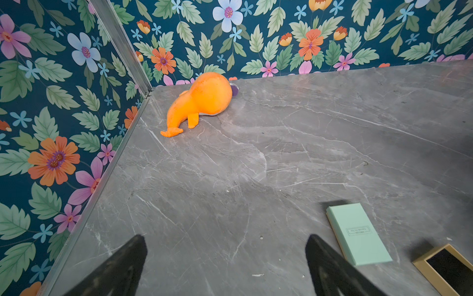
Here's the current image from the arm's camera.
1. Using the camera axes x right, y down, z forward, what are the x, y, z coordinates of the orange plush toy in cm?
(-5.9, -11.7, 43.4)
